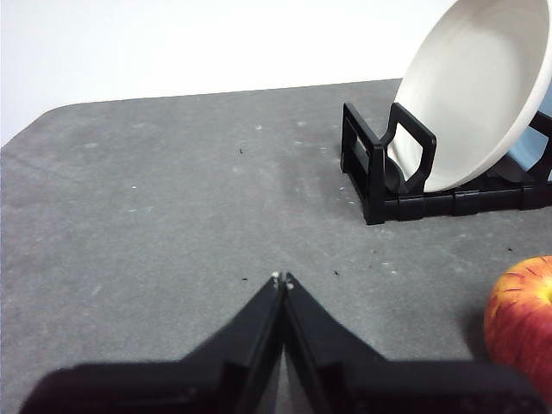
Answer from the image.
Lining up with the plate at pixel (476, 82) — what's the left/right and up/down move for the gripper? Measure in cm. Tell me briefly. Answer: Approximately 18.3cm right and 5.2cm up.
Lining up with the apple — what's the left/right and up/down move for the gripper? Measure in cm. Tell me briefly. Answer: Approximately 12.1cm right and 4.9cm down.
Project the fingertip-to-plate at pixel (476, 82) vector onto the approach axis: how long is it? Measure in cm. Tell me briefly. Answer: About 27.6cm, forward only.
Forward distance along the tool axis, fingertips to the apple? Measure in cm. Tell me briefly. Answer: The apple is 5.5cm ahead.
